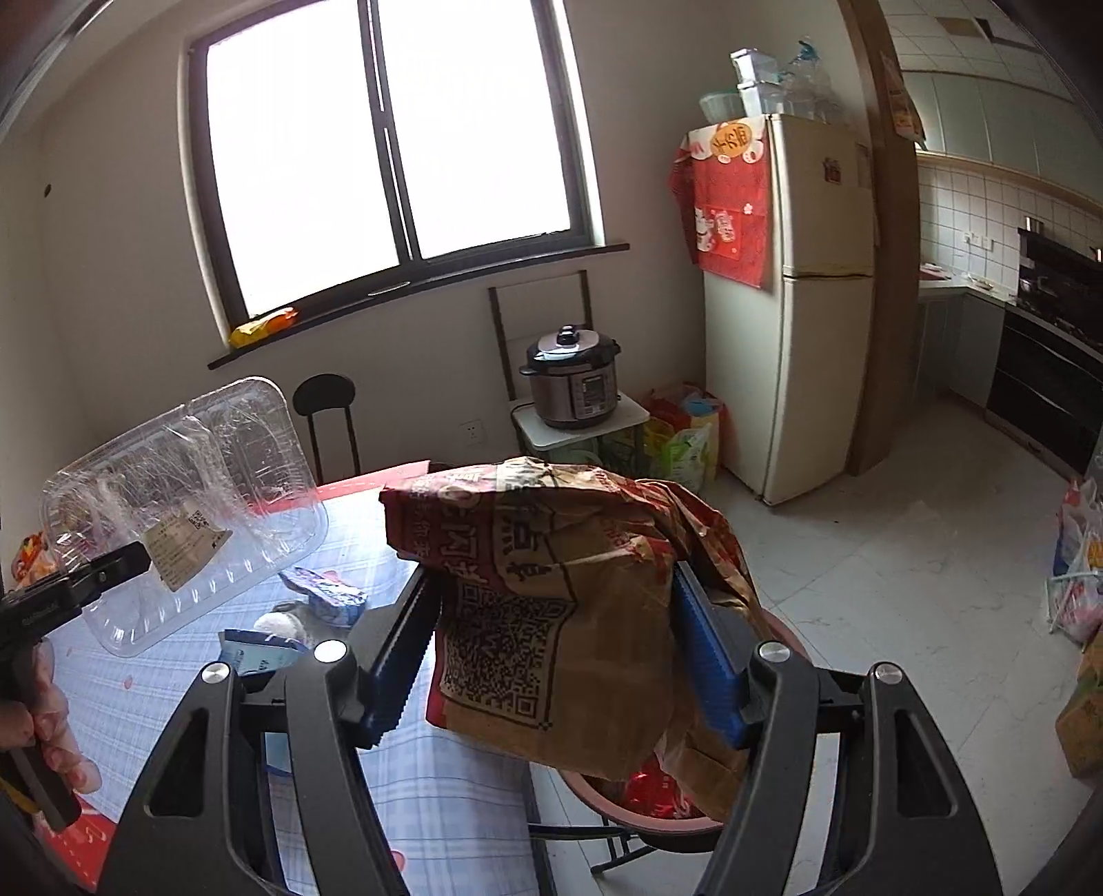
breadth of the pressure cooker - 11.2in
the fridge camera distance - 44.8in
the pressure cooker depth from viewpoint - 47.2in
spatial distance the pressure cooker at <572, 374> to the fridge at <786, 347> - 26.8in
